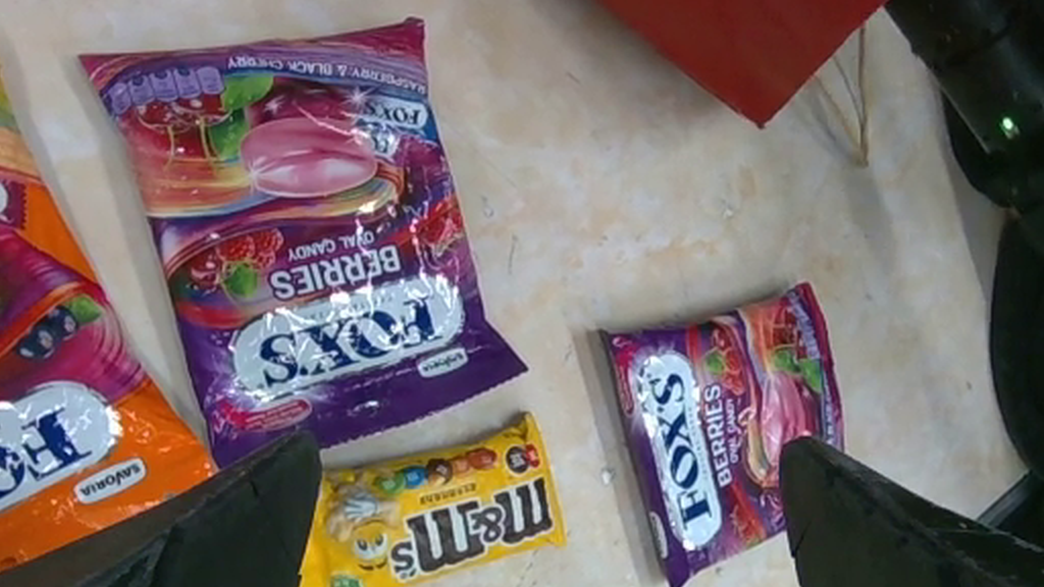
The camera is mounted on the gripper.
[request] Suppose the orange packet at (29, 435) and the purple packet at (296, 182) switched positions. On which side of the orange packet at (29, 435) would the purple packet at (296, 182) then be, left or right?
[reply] left
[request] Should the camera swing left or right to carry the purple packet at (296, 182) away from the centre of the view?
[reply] right
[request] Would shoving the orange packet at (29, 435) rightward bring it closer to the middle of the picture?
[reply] yes
